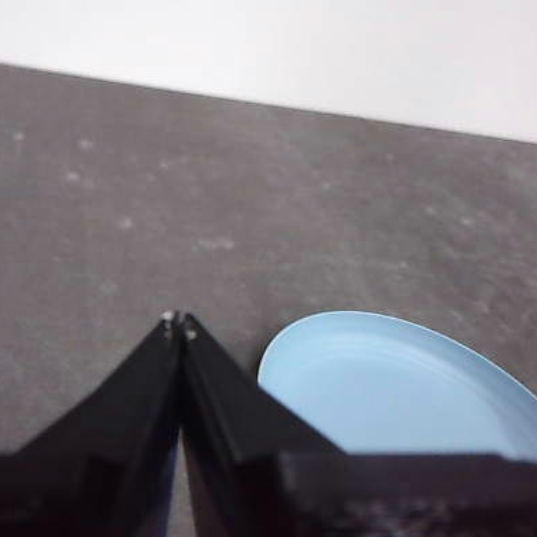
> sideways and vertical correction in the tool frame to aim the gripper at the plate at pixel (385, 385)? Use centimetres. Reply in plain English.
The alignment correction needed for the plate at pixel (385, 385) in the end effector's frame is 13.4 cm right and 17.7 cm down.
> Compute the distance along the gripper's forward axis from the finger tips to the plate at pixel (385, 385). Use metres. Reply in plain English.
Only counting the approach direction, the plate at pixel (385, 385) is forward of the fingertip plane by 0.223 m.
